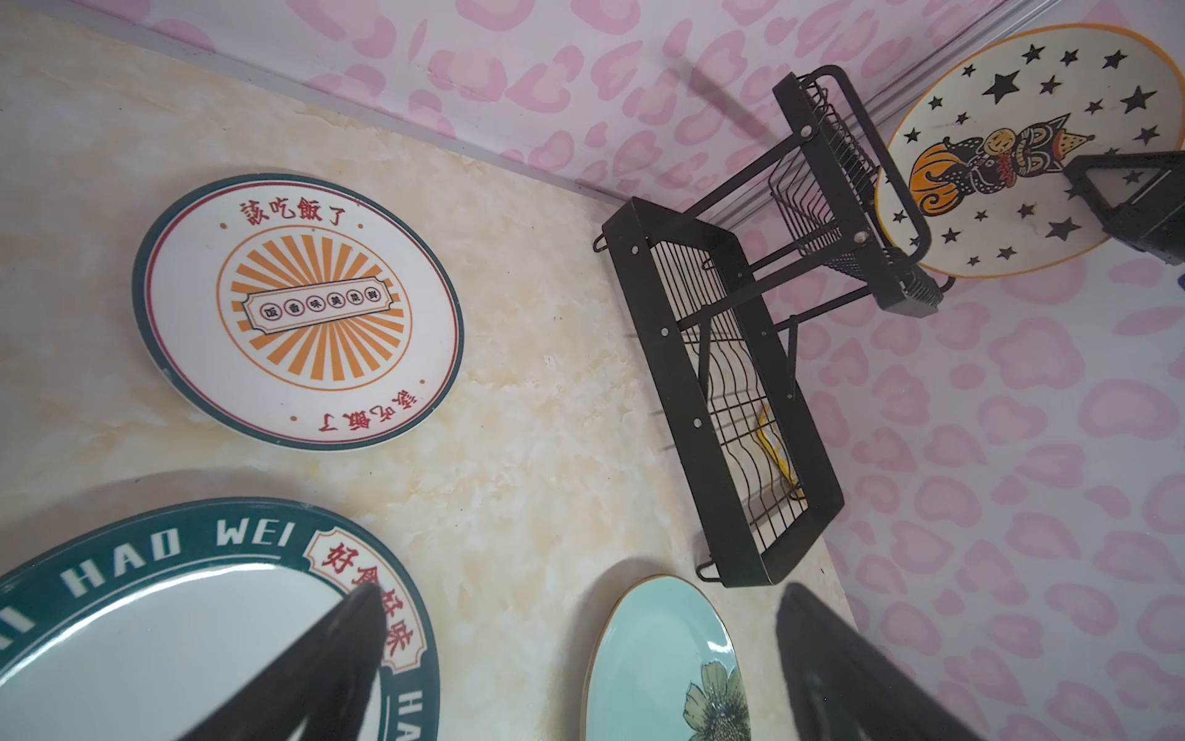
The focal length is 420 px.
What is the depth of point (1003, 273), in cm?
43.5
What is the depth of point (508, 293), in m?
0.40
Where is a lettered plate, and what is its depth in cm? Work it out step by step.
Location: (298, 310)
Opposite edges: (251, 436), (344, 188)
Size in the image = sqrt((344 - 251)^2 + (436 - 188)^2) = 265 px
True size ≈ 17.6 cm
Depth = focal length * true size / size in the image = 420 * 17.6 / 265 = 27.9 cm
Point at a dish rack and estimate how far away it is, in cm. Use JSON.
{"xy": [767, 495], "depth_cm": 56.4}
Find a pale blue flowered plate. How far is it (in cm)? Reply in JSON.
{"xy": [664, 690], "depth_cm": 35.3}
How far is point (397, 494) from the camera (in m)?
0.27
